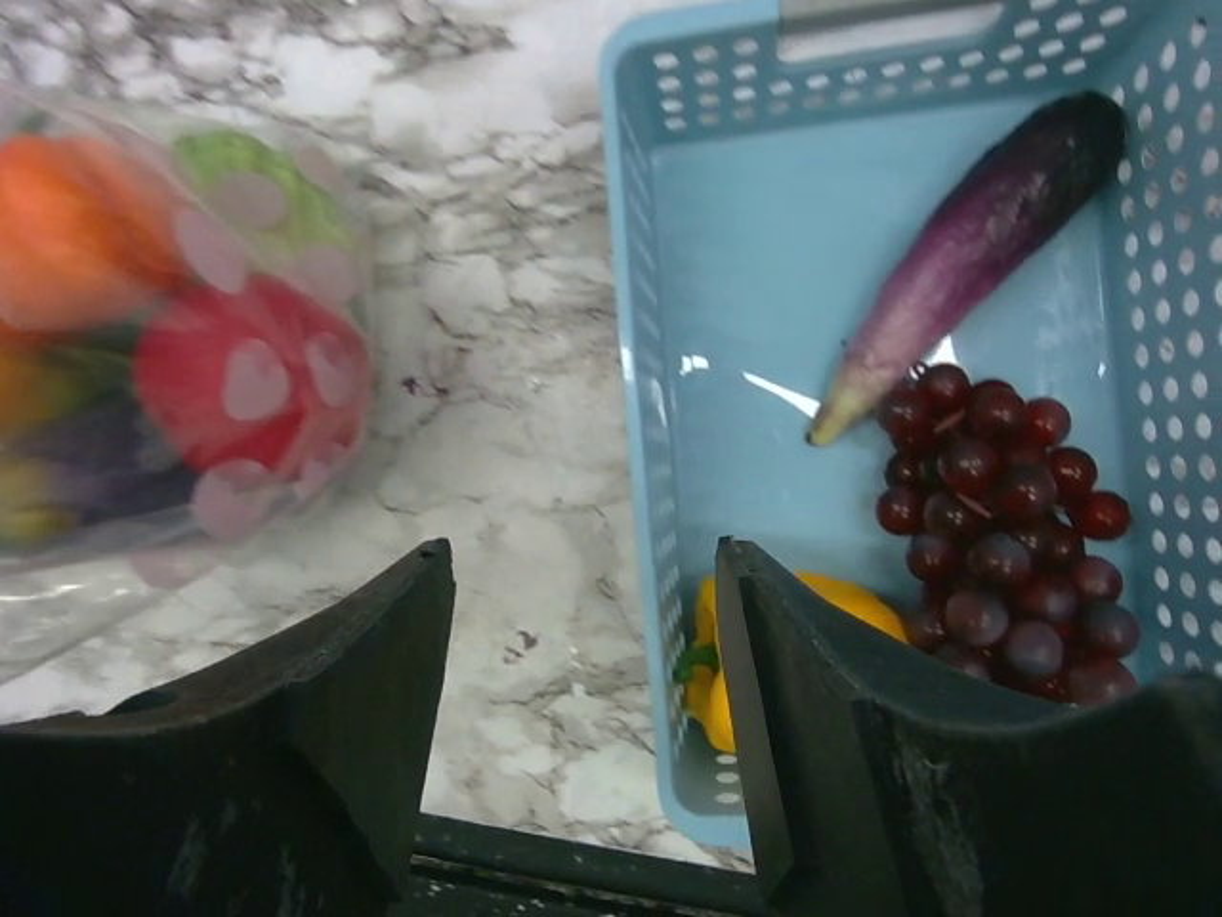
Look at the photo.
### Which direction, right or left, in the image should the yellow pepper near 697,669 be carried to place it onto the eggplant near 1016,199?
[1] right
[2] left
1

### Would the eggplant mostly fit inside a crop of the image's left half?
[1] yes
[2] no
2

### Sliding a ruler held flat across the picture from its top edge downward, which of the eggplant or the yellow pepper near 697,669 does the ruler reach first?
[1] the eggplant
[2] the yellow pepper
1

